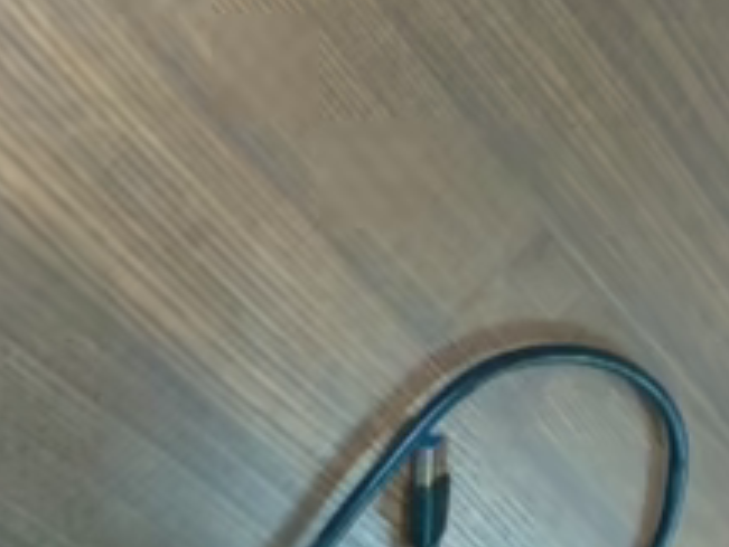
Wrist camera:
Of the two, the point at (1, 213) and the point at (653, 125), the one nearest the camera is the point at (1, 213).
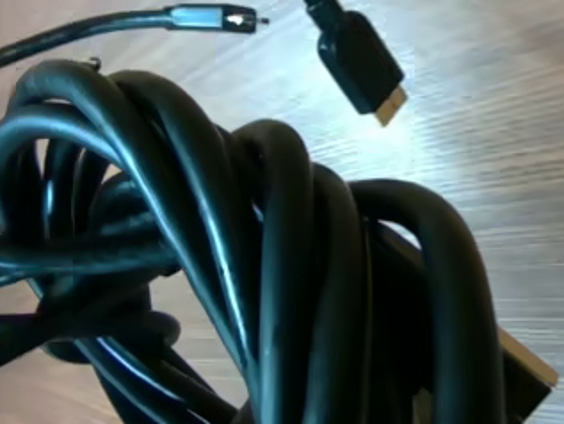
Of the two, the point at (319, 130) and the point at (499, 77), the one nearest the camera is the point at (499, 77).
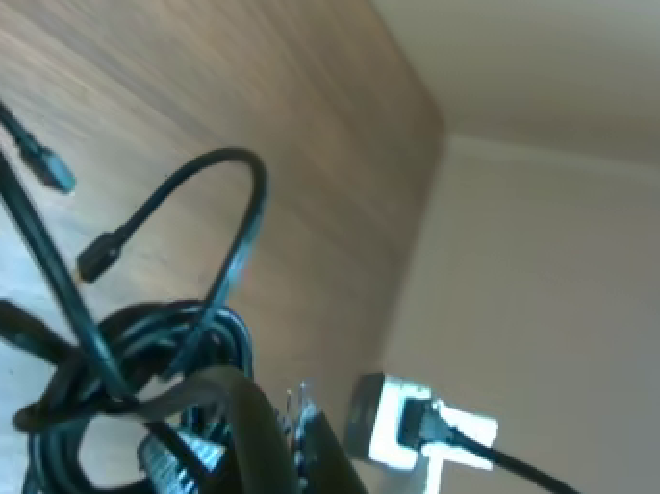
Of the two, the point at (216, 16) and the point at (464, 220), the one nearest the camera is the point at (216, 16).
